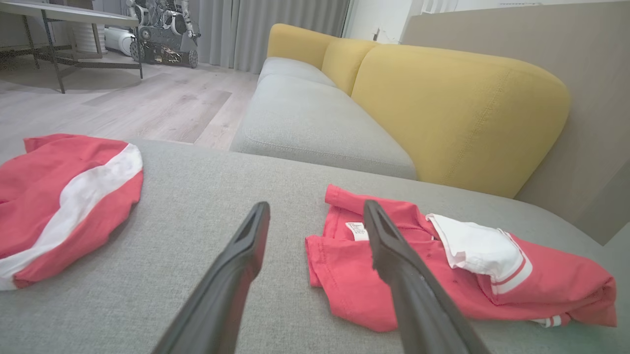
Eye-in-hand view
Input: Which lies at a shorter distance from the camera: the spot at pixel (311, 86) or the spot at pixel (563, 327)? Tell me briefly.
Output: The spot at pixel (563, 327) is closer to the camera.
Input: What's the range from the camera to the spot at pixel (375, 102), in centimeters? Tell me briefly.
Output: 121 cm, roughly.
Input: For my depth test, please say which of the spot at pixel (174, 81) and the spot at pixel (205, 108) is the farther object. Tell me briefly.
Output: The spot at pixel (174, 81) is the farther one.
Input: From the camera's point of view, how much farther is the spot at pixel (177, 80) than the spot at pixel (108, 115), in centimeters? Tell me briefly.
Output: About 92 cm further away.
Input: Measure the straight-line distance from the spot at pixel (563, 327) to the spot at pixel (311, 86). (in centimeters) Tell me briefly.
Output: It comes to 129 cm.
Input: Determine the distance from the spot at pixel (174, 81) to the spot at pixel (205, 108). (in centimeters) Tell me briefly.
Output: I'd say 74 cm.
